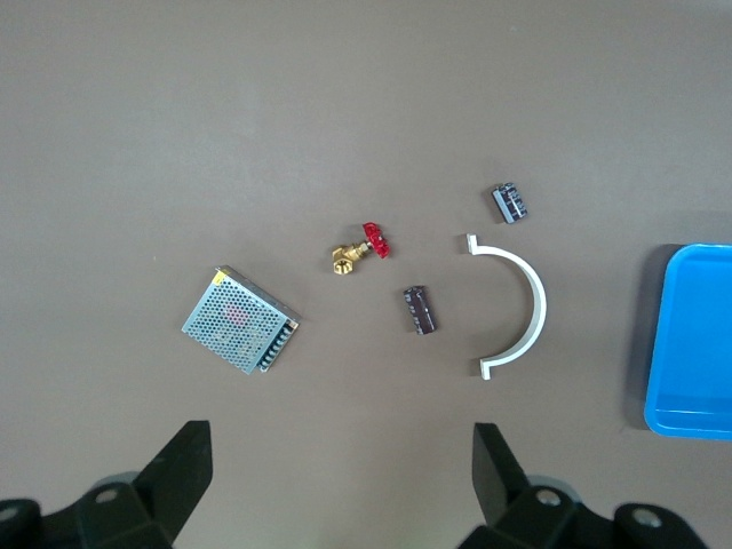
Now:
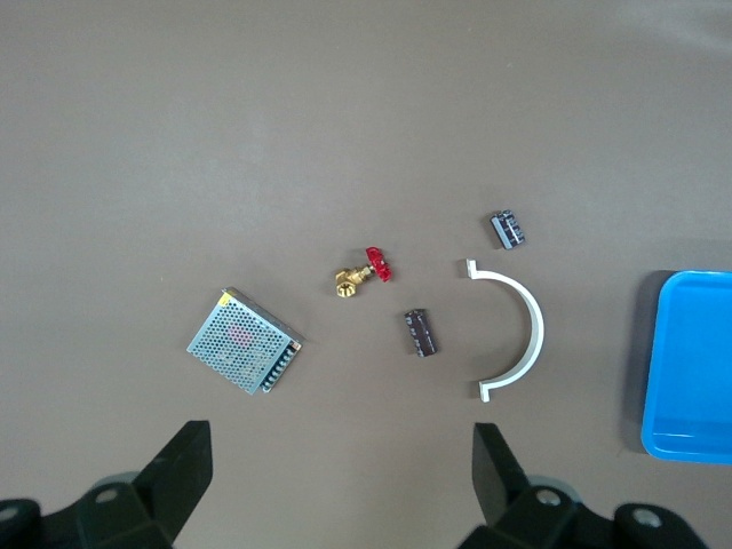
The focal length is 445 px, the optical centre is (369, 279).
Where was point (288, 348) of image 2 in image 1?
[285, 327]
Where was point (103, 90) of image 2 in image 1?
[86, 60]
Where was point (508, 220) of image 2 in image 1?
[510, 193]
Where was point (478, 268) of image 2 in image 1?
[479, 243]
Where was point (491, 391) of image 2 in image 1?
[492, 369]
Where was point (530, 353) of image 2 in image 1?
[532, 330]
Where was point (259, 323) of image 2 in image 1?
[254, 301]
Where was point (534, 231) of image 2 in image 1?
[537, 204]
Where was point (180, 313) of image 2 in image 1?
[174, 293]
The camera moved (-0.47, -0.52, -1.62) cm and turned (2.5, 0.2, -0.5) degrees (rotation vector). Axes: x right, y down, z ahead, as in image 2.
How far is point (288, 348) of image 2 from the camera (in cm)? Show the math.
In image 1: (285, 327)
Lens distortion: small
With the camera's turn undone = (285, 327) rotated by (-2.5, -0.2, 0.5) degrees = (282, 346)
Shift in x = 282 - 288 = -6 px, too small to triangulate
Estimated depth: about 61.5 cm
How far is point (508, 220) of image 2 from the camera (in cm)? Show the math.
In image 1: (510, 193)
Lens distortion: small
With the camera's turn undone = (510, 193) rotated by (-2.5, -0.2, 0.5) degrees = (508, 214)
Shift in y = 214 - 220 = -6 px, too small to triangulate
Estimated depth: about 58.6 cm
